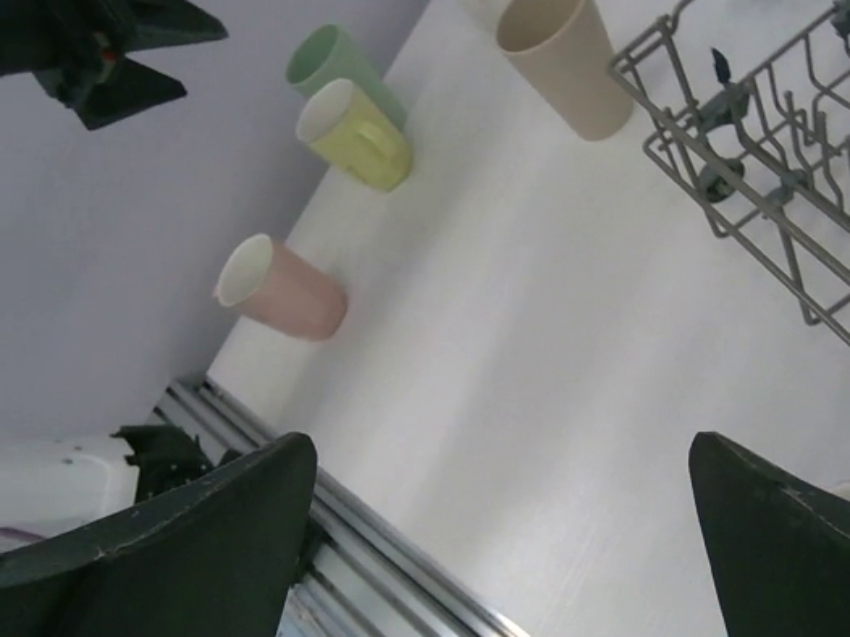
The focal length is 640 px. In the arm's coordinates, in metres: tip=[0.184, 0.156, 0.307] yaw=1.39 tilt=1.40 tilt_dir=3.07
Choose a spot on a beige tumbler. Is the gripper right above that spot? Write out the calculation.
Beige tumbler: pixel (555, 68)
Where the gripper would land: (763, 593)
Offset right in the image ≈ -0.070 m
Offset up in the image ≈ 0.396 m
Image right, in the arm's axes = (cos(yaw), sin(yaw)) = (cos(1.39), sin(1.39)) = (0.180, 0.984)
Image up, in the arm's axes = (-sin(yaw), cos(yaw)) = (-0.984, 0.180)
Move = offset right · image right + offset up · image up = -0.070 · (0.180, 0.984) + 0.396 · (-0.984, 0.180) = (-0.402, 0.002) m
Goal = tip + move = (0.184, 0.156) + (-0.402, 0.002) = (-0.218, 0.158) m
Length of the move = √((-0.402)² + 0.002²) = 0.402 m
Lined up (within 0.02 m)? 0.402 ≥ 0.02, so no
